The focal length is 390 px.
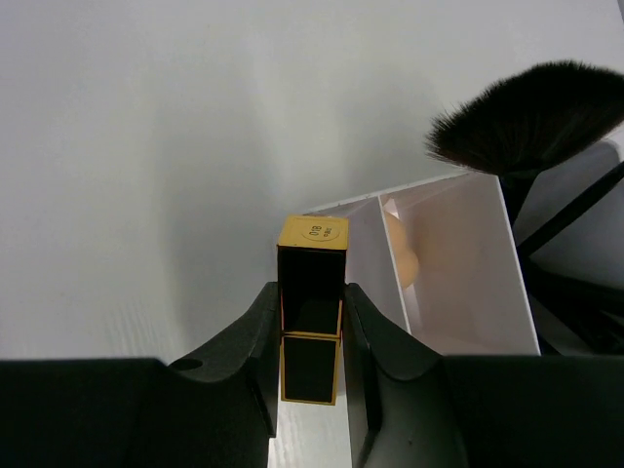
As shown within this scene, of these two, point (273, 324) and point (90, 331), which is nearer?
point (273, 324)

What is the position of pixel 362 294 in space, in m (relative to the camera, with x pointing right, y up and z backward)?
(0.015, -0.019, -0.132)

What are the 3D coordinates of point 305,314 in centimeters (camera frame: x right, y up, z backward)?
(-0.5, -2.6, -13.4)

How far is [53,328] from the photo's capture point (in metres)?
0.228

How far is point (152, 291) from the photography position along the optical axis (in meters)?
0.243

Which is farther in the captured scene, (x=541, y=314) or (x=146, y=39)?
(x=146, y=39)

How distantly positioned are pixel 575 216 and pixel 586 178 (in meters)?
0.018

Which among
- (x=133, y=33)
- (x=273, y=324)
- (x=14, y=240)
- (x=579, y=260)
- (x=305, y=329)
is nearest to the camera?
(x=273, y=324)

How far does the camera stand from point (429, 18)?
1.022 ft

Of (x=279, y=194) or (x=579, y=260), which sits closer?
(x=579, y=260)

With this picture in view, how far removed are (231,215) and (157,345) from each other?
3.74 inches

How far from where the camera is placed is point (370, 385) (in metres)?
0.073

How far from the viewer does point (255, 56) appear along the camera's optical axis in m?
0.275

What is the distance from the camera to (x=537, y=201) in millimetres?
192

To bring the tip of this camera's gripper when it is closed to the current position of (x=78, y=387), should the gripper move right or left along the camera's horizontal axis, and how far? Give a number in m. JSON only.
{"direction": "left", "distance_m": 0.018}

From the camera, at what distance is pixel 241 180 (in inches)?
10.36

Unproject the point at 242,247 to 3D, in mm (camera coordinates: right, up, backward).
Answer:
(-52, -6, -258)

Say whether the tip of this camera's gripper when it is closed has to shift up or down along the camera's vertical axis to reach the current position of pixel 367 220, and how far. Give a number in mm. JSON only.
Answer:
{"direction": "up", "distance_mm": 31}

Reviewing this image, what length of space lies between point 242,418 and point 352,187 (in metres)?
0.231

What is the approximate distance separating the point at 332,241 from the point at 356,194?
0.159 meters

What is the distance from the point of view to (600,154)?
0.168 m

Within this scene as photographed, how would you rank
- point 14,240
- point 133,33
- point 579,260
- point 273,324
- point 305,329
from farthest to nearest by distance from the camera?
point 133,33, point 14,240, point 579,260, point 305,329, point 273,324

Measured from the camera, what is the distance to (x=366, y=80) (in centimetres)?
29.3

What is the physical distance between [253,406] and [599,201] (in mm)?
181

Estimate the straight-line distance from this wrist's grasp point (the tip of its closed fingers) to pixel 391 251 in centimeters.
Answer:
5.4

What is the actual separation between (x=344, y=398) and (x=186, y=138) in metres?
0.207

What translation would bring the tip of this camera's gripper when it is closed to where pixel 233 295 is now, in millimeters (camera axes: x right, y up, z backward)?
(-54, -16, -105)
